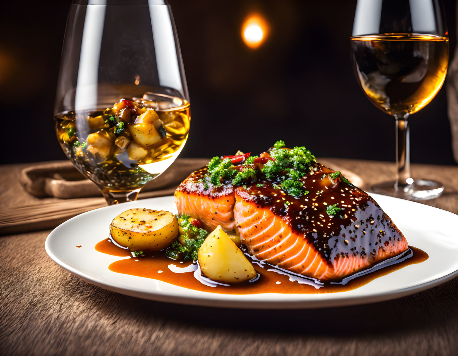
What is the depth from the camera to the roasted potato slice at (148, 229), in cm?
61.4
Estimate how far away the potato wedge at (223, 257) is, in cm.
56.7
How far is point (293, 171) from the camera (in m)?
0.63
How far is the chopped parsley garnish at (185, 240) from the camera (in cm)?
61.0
